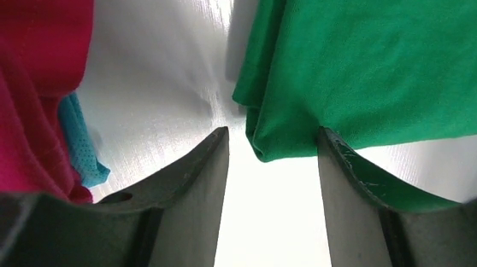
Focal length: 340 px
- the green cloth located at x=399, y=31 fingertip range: 7.9 centimetres.
